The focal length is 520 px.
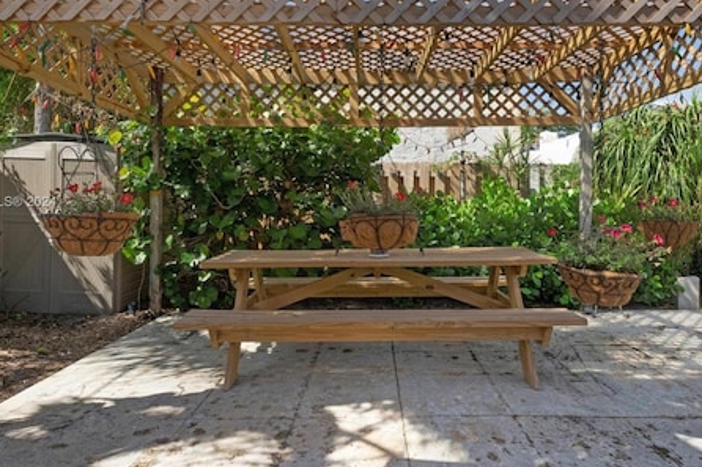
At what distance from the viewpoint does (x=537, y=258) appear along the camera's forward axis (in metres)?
3.31

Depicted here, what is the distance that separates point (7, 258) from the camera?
16.0ft

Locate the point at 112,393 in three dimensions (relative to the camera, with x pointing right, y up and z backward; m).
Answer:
(-1.35, -0.90, -3.01)

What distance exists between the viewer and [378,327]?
2.84m

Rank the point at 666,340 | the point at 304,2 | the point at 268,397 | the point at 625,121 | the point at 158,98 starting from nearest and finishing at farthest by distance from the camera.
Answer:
the point at 304,2
the point at 268,397
the point at 666,340
the point at 158,98
the point at 625,121

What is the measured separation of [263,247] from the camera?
5137 mm

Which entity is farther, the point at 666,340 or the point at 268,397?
the point at 666,340

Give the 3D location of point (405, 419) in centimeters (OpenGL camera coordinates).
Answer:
(27, -90, -259)

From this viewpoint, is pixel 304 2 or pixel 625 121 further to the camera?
pixel 625 121

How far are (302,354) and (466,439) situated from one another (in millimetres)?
1597

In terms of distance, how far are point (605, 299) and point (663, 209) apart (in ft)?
5.73

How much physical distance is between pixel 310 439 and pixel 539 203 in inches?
156

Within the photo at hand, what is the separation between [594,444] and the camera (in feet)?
7.60

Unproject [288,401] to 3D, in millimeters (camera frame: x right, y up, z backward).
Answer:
(-332, -899, -2844)

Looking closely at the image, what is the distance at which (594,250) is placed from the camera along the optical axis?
314 cm

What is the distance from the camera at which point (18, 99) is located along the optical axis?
7691 millimetres

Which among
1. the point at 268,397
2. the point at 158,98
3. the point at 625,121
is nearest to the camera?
the point at 268,397

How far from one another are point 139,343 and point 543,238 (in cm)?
381

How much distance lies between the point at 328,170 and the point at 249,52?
1.30 m

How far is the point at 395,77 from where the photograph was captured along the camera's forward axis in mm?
4873

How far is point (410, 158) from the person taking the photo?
9.66m

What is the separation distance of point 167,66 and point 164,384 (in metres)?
2.91

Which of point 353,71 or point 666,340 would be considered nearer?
point 666,340
